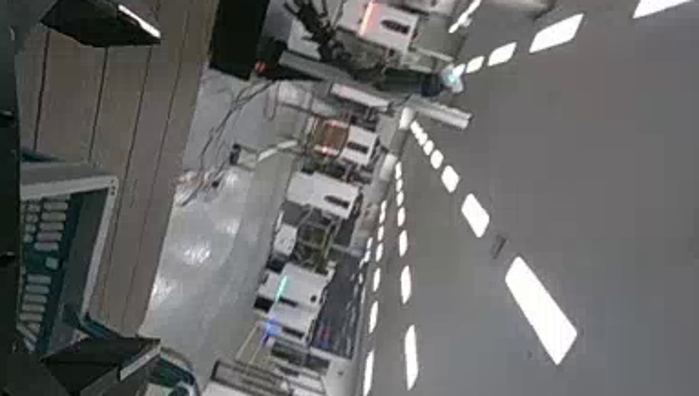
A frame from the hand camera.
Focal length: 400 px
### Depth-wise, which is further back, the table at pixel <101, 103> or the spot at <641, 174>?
The spot at <641, 174>.

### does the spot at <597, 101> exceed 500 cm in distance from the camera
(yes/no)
No.

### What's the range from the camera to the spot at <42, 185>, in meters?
About 0.24 m.

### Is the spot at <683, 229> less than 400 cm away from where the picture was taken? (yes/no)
Yes.

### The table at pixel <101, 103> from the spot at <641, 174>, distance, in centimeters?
About 288 cm.

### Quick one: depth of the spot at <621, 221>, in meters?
About 2.48 m.

